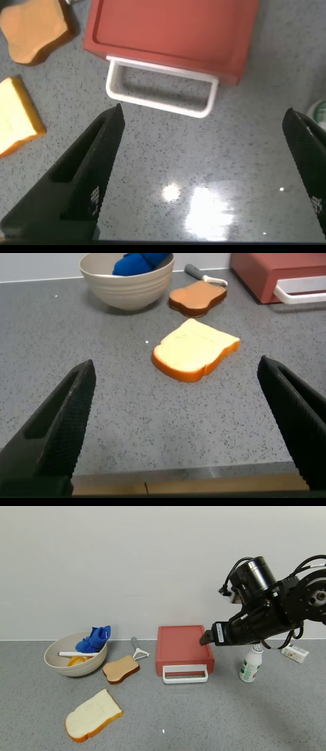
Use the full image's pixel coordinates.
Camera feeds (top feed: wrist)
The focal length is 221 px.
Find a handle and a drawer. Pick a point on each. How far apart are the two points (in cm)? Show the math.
Handle: pixel (162, 105), depth ≈ 28.5 cm
Drawer: pixel (174, 30), depth ≈ 25.1 cm
Difference across the image ≈ 8.4 cm
Depth difference = 28.5 − 25.1 = 3.4 cm
Total distance = √(difference across the image² + depth difference²) = √(8.4² + 3.4²) = 9.1 cm
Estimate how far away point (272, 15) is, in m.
0.30
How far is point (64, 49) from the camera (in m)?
0.36
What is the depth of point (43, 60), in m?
0.36
